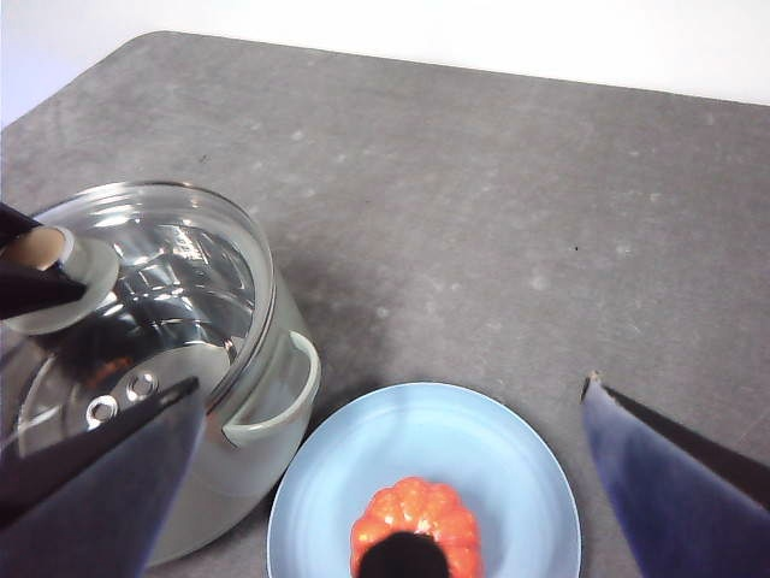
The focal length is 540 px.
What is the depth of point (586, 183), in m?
0.572
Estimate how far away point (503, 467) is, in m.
0.388
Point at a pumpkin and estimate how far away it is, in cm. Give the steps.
Position in the image: (418, 506)
Edge pixels: (353, 527), (477, 527)
Span in the image = 477 − 353 = 124 px
Real span ≈ 7.4 cm
Distance from the camera = focal length × real span ÷ span in the image = 540 × 7.4 ÷ 124 = 32.2 cm
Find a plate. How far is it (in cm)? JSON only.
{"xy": [439, 432], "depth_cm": 41.0}
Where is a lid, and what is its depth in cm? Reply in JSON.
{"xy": [185, 310], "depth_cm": 45.6}
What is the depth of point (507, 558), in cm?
35.3
